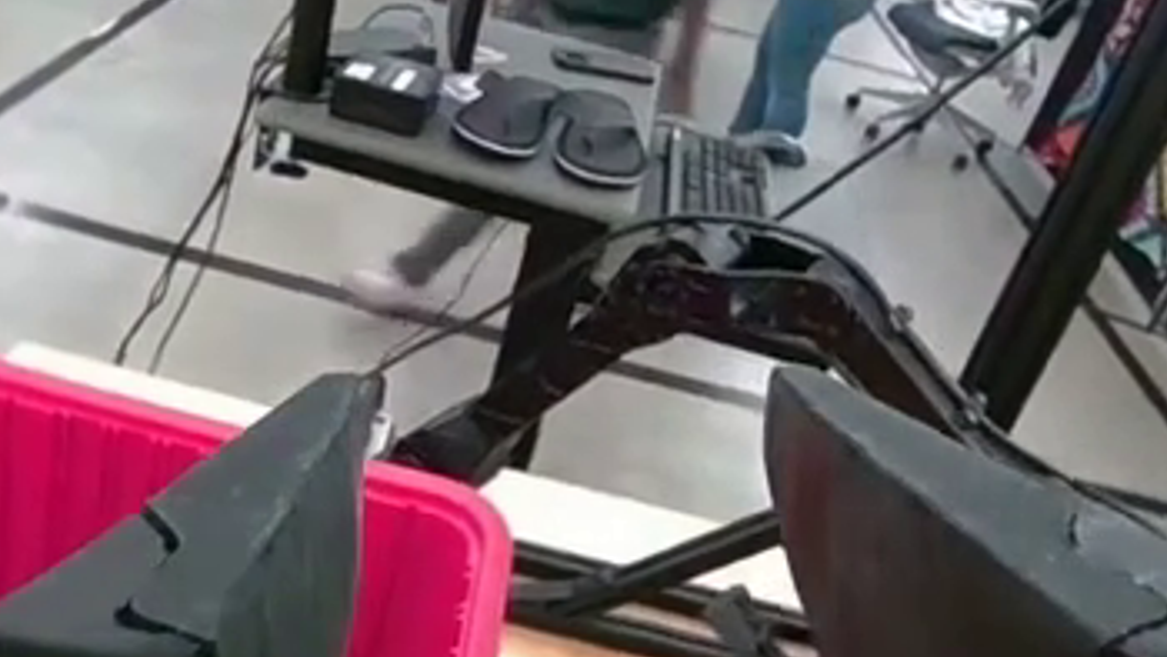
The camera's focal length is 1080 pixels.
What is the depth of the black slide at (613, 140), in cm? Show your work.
Actual span ≈ 10.7 cm
Edge pixels: (562, 136), (645, 143)
Span in the image = √((645 − 562)² + (143 − 136)²) = 83 px
Distance = focal length × actual span / span in the image = 1080 × 10.7 / 83 = 139.2 cm
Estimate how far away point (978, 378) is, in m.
0.712
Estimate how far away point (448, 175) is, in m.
1.250
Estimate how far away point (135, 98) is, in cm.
344.1
